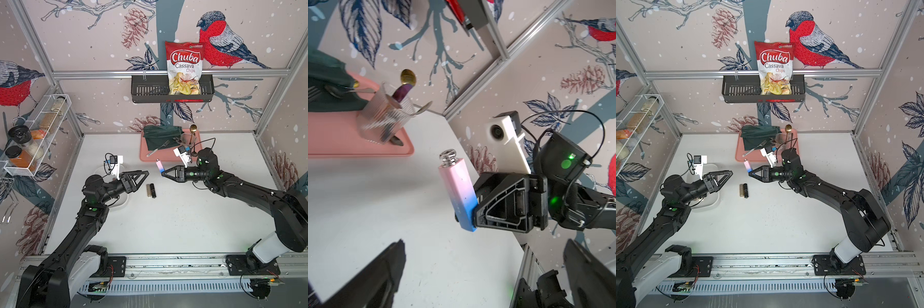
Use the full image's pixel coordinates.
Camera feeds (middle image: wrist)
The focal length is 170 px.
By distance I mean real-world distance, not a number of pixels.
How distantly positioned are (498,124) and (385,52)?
517 mm

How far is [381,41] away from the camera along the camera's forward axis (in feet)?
1.763

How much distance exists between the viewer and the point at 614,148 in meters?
0.614

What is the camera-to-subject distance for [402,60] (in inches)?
24.38

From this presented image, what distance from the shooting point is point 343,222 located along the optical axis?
1.014 feet

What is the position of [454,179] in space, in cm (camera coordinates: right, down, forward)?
(-0.6, 2.2, 16.1)

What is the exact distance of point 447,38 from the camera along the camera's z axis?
2.097ft

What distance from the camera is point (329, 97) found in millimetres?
424

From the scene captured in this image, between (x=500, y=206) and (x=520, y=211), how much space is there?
0.025 metres

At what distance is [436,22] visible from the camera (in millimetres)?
570

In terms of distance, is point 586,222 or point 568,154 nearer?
point 568,154

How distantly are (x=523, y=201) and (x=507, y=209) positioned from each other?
22 millimetres

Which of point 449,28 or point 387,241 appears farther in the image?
point 449,28

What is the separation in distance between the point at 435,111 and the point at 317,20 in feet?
1.774

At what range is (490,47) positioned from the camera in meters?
0.769

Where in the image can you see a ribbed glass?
(386, 117)

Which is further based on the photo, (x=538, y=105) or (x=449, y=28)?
(x=538, y=105)

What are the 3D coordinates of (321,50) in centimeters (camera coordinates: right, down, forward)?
(-34.3, -24.3, 47.7)
